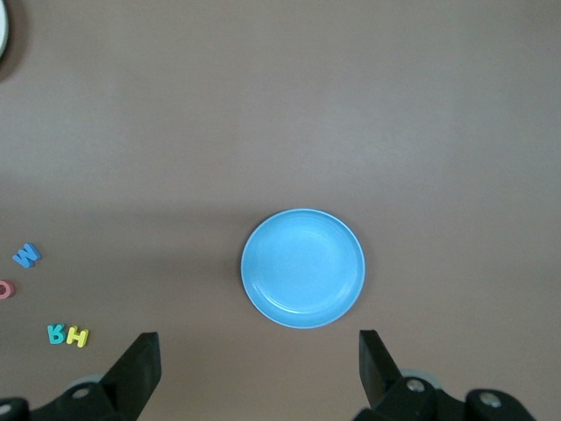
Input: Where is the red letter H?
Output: The letter H is yellow, not red, and it's at the lower left, just right of the K.
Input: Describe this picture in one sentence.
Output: A plate and a few colourful letters lie on a plain greyish-brown surface, with dark gripper parts showing at the bottom edge.
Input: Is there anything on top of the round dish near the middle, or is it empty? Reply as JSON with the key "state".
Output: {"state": "empty"}
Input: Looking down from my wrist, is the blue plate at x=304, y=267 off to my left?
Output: no
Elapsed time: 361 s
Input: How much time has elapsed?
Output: 361 s
